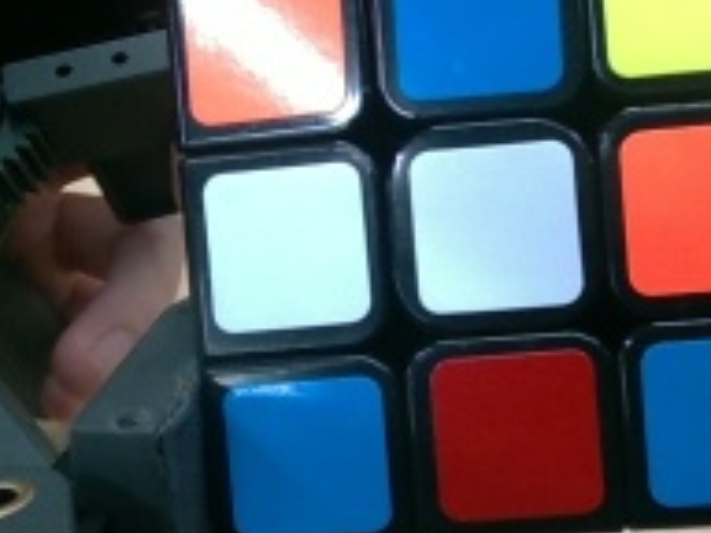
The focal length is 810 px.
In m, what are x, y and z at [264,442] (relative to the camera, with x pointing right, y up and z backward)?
(-0.008, -0.017, -0.076)

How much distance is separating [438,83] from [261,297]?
2.6 centimetres

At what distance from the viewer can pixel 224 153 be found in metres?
0.077

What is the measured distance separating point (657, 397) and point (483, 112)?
3.1 cm

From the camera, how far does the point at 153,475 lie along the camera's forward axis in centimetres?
6.7

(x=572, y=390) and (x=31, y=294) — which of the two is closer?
(x=572, y=390)

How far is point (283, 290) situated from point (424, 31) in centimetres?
2.7

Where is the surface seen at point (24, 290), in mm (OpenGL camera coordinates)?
(-73, -5, -184)

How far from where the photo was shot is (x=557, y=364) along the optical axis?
0.072 metres

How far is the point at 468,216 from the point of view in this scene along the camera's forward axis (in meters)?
0.074

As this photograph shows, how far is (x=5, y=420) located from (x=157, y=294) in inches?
2.18

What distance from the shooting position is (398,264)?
75 mm

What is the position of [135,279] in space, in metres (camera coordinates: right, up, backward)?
(-0.046, -0.003, -0.174)

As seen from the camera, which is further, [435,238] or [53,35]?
[53,35]

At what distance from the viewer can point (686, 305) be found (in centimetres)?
7.2

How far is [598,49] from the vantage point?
2.86 inches

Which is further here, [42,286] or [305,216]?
[42,286]

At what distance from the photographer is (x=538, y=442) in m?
0.073

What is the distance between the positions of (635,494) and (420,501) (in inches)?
0.79

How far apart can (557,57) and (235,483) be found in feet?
0.163

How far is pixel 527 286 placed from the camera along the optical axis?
0.074 m
